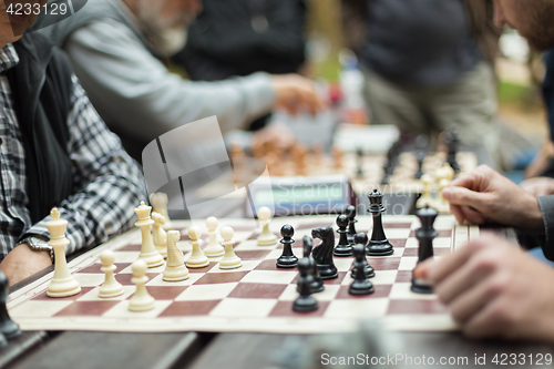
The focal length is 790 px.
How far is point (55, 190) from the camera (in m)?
1.10
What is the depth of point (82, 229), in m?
1.05
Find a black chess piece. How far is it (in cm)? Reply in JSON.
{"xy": [424, 245], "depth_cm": 81.9}
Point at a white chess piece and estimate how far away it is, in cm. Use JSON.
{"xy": [60, 260], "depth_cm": 86.2}
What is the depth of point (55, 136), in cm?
114.2
